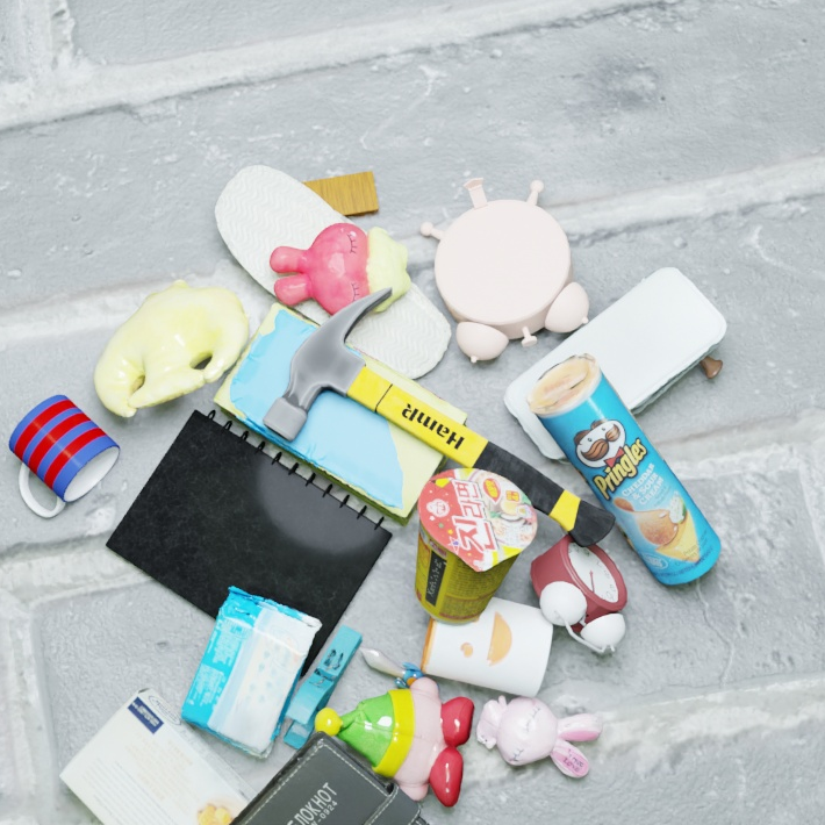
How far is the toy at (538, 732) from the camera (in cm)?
97.4
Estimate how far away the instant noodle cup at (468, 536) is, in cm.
91.9
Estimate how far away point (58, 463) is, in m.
1.003
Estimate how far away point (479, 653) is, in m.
0.933
